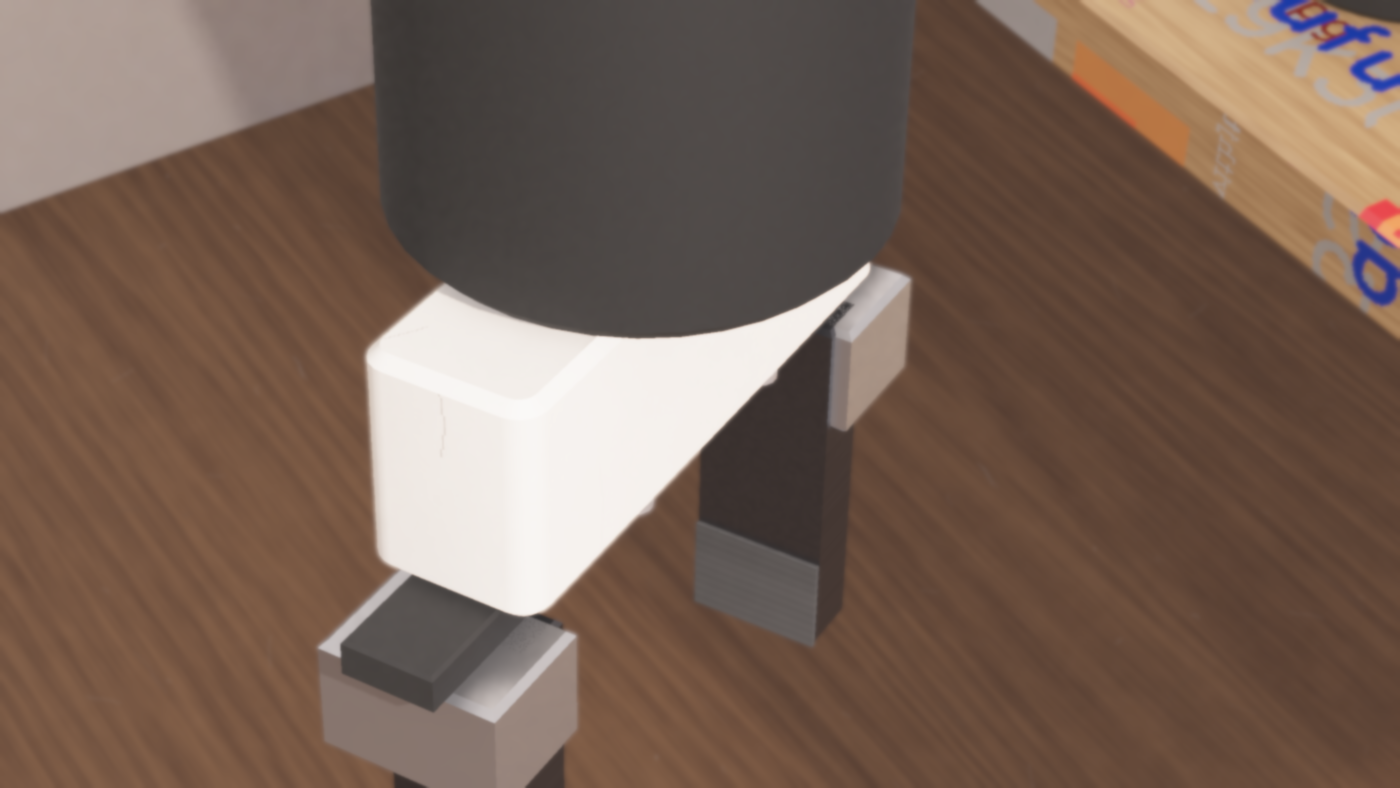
depth to the spot at (1083, 732) (meters)	1.76
larger camera distance the spot at (705, 494) or the spot at (878, 765)	spot at (878, 765)
further back: the spot at (676, 493) or the spot at (604, 387)	spot at (676, 493)
3D dist the spot at (1234, 380) to the spot at (604, 387) (meters)	1.67
nearest pick (the spot at (1234, 380), the spot at (609, 320))	spot at (609, 320)
direct distance the spot at (609, 320)–the spot at (676, 493) (meters)	1.54
